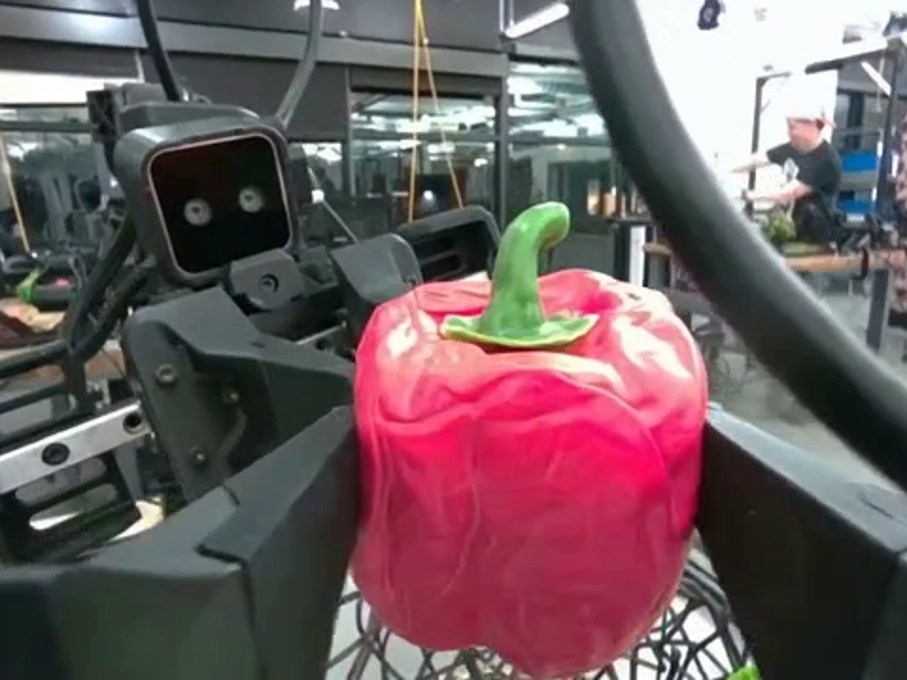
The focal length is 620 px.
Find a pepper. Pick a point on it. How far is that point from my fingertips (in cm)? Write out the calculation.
Where the fingertips would meet: at (539, 440), depth ≈ 10.9 cm
Pepper: at (530, 471), depth ≈ 8.7 cm
Ahead = object depth - fingertip depth = 8.7 - 10.9 = -2.2 cm
Right of the fingertips ≈ -0.3 cm
Down from the fingertips ≈ 0.1 cm
Distance = √(ahead² + right² + down²) = √((-2.2)² + (-0.3)² + 0.1²) = 2.2 cm
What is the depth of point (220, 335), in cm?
15.1
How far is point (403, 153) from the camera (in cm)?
439.2
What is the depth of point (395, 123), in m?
4.334
